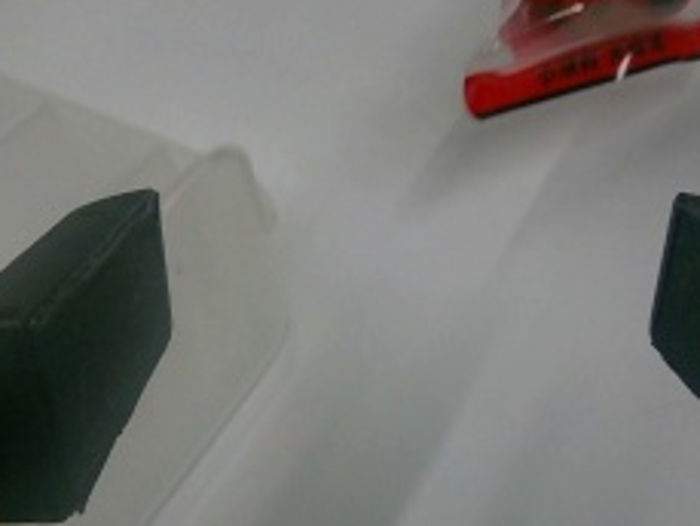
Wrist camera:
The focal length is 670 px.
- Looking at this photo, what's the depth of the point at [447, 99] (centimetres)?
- 28.5 centimetres.
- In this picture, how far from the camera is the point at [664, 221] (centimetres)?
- 22.9 centimetres.
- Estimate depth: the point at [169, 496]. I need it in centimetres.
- 18.2 centimetres.
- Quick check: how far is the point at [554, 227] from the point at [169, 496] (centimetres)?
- 15.2 centimetres.
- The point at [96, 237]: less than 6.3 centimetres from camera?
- Nope.
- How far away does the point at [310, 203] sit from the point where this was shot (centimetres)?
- 25.4 centimetres.
